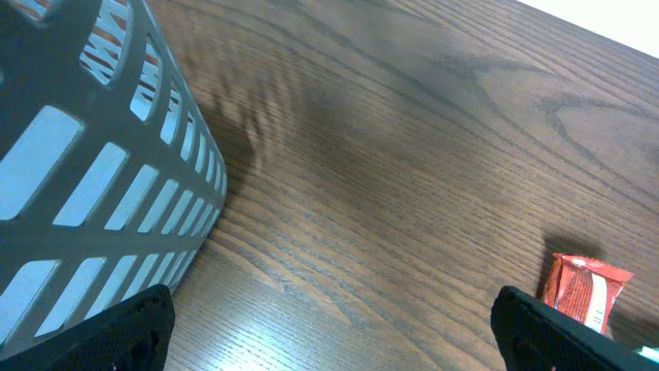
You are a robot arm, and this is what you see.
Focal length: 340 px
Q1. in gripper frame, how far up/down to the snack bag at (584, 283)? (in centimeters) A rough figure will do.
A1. 10 cm down

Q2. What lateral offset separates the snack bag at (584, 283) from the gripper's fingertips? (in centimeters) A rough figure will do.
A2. 19 cm to the right

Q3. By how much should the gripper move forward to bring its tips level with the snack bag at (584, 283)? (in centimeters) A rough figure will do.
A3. 12 cm

